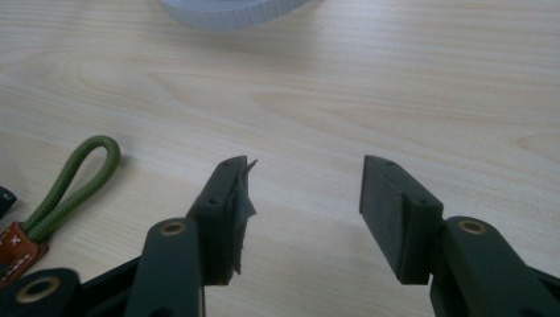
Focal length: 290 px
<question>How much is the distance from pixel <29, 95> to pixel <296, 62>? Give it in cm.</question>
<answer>19.7</answer>
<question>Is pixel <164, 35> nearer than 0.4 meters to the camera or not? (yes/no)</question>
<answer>yes</answer>
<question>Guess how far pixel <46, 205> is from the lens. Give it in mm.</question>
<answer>163</answer>
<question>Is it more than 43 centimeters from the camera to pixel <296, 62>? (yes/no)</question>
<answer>no</answer>
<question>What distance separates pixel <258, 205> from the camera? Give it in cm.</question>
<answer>15.0</answer>
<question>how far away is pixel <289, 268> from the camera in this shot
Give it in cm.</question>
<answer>13.5</answer>
